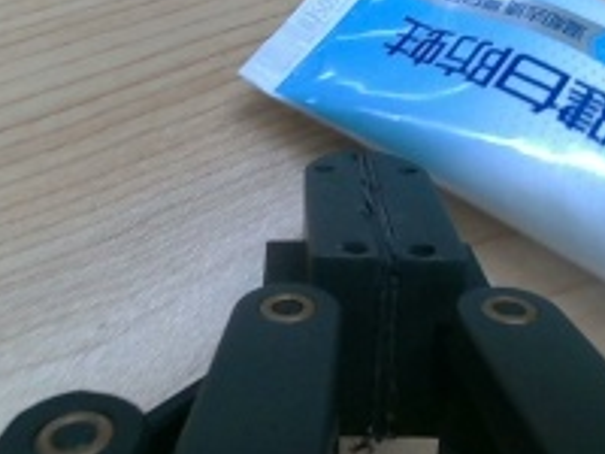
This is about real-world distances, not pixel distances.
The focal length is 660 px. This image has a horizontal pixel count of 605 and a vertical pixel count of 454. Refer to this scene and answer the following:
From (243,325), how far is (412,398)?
2.5 cm

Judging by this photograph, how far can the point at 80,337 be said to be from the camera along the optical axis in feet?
0.356

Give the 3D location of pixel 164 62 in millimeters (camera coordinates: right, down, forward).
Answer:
(-26, -32, 126)

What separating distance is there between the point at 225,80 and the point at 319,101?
0.023 meters

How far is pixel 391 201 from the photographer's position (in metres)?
0.091

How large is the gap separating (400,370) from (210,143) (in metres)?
0.059

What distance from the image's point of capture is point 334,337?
0.069m

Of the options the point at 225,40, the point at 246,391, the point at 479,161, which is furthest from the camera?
the point at 225,40

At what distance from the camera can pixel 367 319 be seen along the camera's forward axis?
8.0cm

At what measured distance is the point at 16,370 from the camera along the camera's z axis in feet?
0.349

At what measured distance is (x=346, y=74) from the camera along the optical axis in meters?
0.112

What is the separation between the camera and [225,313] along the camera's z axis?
11.1 cm

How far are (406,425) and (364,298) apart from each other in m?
0.017

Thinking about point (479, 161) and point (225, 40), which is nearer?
point (479, 161)

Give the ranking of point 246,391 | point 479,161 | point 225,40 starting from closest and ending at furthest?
point 246,391 → point 479,161 → point 225,40

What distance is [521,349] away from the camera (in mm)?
68

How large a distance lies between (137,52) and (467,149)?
0.065 metres

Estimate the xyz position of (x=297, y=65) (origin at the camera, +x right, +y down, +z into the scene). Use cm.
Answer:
(-0.1, -2.8, 11.5)

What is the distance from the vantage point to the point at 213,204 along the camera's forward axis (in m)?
0.117

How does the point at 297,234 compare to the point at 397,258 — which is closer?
the point at 397,258

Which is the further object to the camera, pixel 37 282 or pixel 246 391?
pixel 37 282

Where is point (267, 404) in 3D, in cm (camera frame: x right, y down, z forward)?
(-0.3, 1.6, 6.0)
